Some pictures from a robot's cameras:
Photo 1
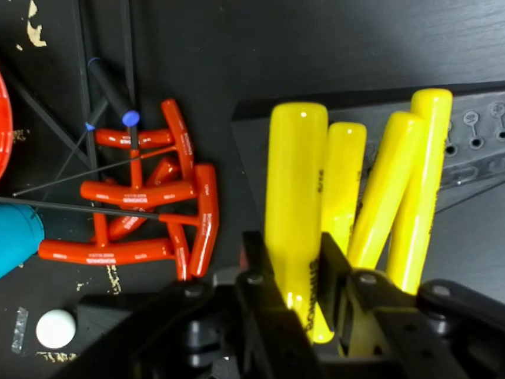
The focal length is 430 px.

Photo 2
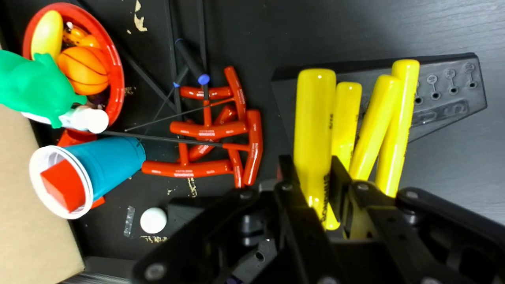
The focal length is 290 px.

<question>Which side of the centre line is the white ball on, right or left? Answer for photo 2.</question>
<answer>left</answer>
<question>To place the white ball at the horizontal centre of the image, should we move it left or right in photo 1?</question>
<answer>right</answer>
